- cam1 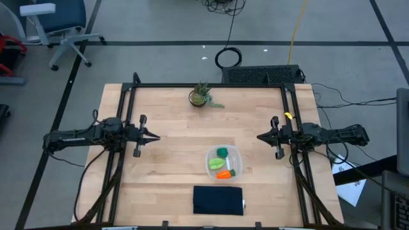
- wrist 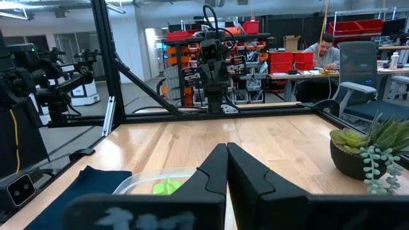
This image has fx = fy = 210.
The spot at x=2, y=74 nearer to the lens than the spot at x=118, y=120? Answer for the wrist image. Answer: Yes
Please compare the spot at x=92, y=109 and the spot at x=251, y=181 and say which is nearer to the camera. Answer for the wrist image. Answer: The spot at x=251, y=181
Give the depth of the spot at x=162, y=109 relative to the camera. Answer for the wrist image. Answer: 83.8 cm
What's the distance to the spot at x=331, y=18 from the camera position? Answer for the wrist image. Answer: 388.5 cm
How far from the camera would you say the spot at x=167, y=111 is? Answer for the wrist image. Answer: 79.5 cm
